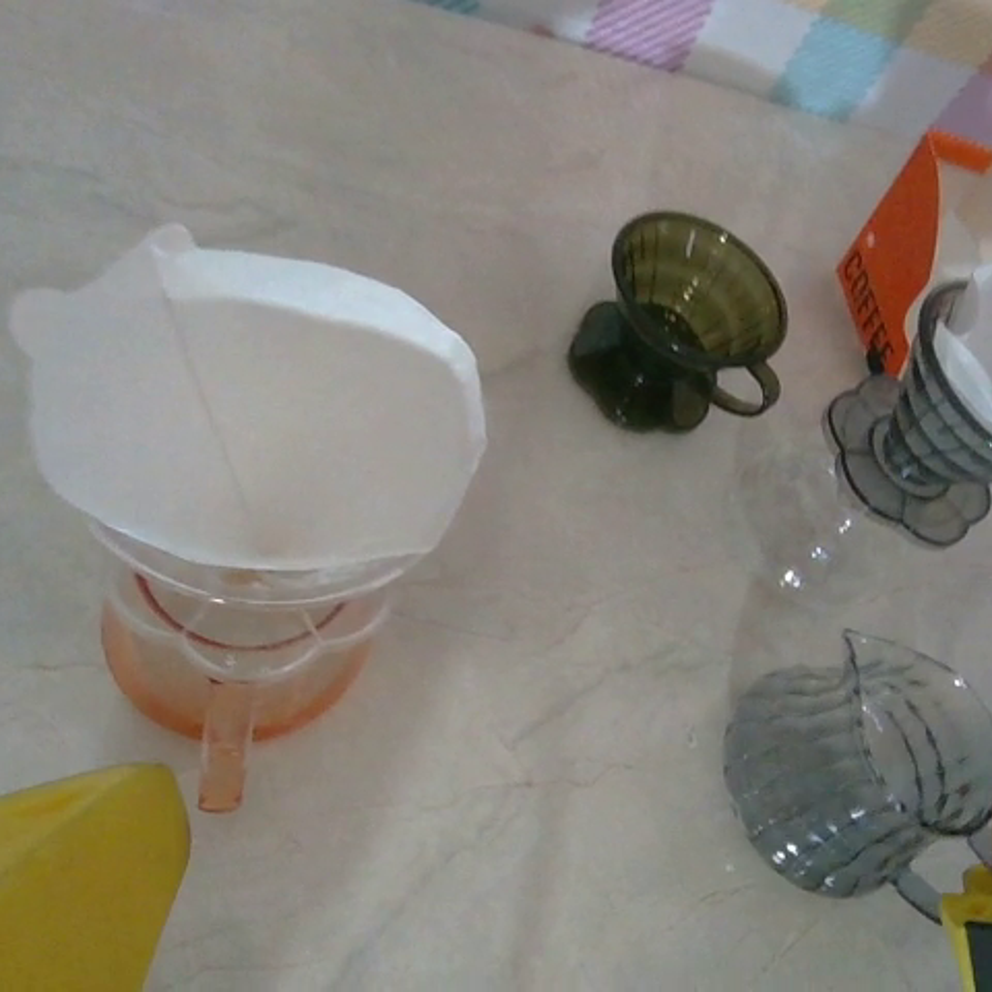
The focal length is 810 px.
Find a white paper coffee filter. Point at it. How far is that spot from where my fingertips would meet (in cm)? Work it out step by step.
Where the fingertips would meet: pixel (590, 806), depth ≈ 9.3 cm
White paper coffee filter: pixel (249, 412), depth ≈ 22.6 cm
Forward = object depth − fingertip depth = 22.6 − 9.3 = 13.3 cm
Right of the fingertips ≈ -9.4 cm
Down from the fingertips ≈ -5.9 cm
Straight-line distance = √(forward² + right² + down²) = √(13.3² + (-9.4)² + (-5.9)²) = 17.3 cm
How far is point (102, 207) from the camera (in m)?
0.41
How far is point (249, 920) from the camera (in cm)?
30.0
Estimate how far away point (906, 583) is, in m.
0.51
